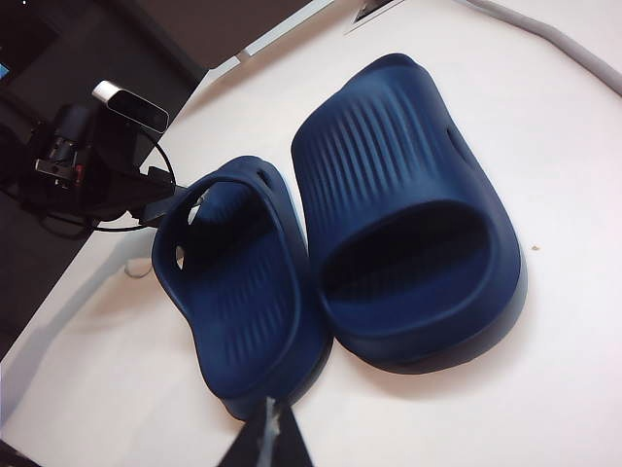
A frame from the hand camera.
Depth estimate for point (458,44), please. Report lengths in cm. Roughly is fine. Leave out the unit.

37

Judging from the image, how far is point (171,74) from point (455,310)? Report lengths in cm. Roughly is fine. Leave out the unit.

368

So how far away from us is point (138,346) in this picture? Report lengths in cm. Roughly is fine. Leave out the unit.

40

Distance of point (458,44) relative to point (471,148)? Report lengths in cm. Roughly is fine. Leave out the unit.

14

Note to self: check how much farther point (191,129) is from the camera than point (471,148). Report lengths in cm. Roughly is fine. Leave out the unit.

52

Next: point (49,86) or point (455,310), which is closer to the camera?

point (455,310)

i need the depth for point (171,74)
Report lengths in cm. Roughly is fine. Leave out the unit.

343

